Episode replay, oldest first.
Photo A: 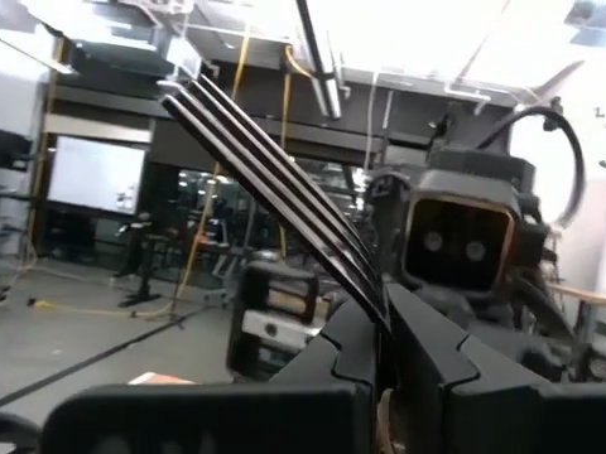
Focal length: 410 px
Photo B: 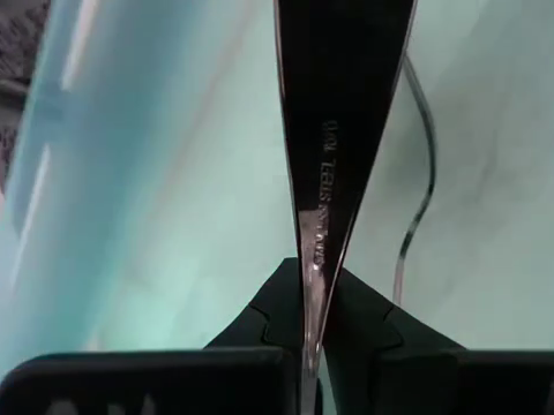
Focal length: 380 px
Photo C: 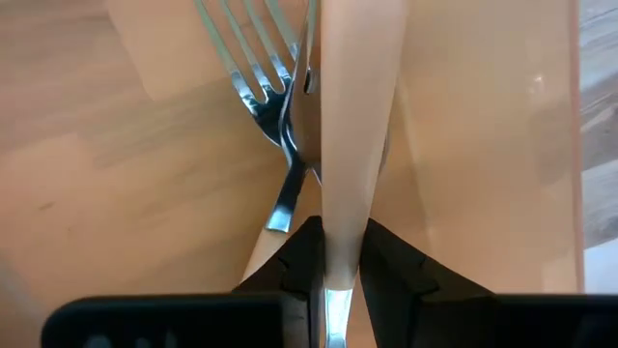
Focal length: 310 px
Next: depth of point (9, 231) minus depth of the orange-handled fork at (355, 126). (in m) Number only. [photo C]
0.04
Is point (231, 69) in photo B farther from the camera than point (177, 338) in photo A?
no
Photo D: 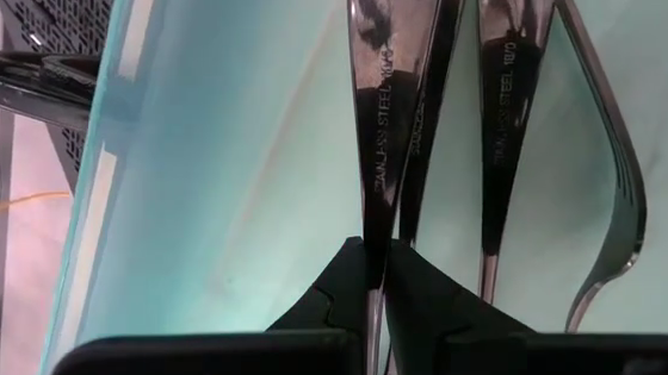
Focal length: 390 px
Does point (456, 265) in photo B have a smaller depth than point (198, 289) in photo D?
yes
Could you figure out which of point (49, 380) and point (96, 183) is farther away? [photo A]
point (96, 183)
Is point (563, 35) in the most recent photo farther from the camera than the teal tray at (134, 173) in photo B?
no
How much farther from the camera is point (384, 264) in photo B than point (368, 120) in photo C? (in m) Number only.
0.07
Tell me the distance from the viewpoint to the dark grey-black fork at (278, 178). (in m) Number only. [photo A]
0.08
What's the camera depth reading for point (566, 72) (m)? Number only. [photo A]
3.99
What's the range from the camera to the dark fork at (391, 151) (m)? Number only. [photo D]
0.09
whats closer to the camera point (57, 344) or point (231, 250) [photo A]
point (57, 344)
